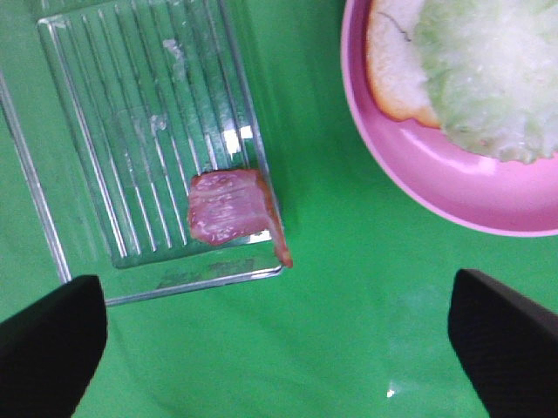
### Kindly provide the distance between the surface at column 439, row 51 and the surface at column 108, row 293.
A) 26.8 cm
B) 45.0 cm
A) 26.8 cm

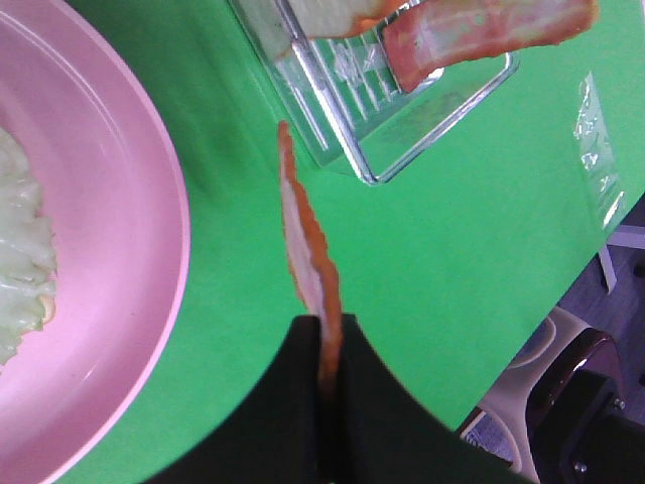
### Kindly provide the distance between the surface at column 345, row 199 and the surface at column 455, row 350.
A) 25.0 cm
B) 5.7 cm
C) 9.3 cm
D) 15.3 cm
D) 15.3 cm

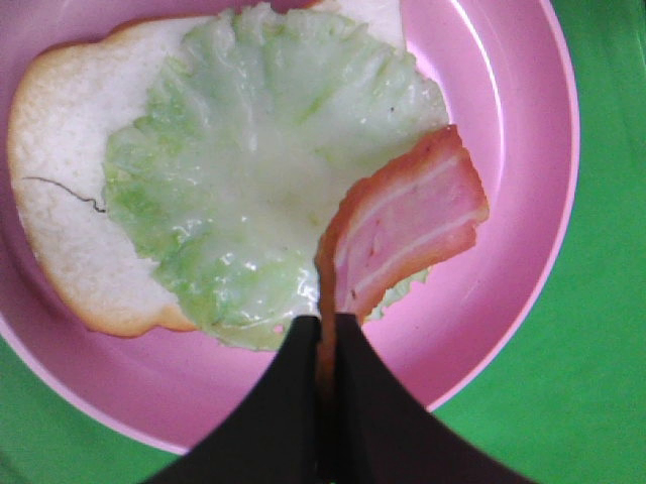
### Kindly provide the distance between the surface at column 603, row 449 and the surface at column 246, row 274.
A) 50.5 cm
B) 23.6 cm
B) 23.6 cm

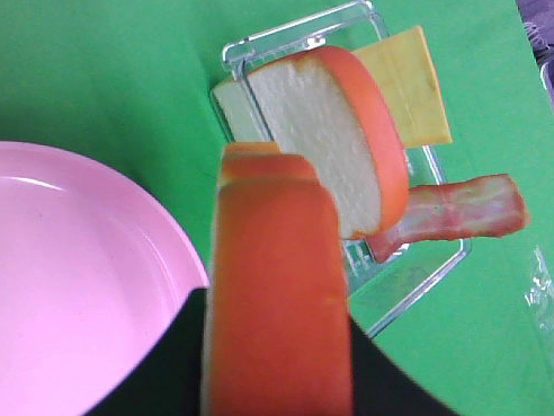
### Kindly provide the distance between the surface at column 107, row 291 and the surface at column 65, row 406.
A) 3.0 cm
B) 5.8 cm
B) 5.8 cm

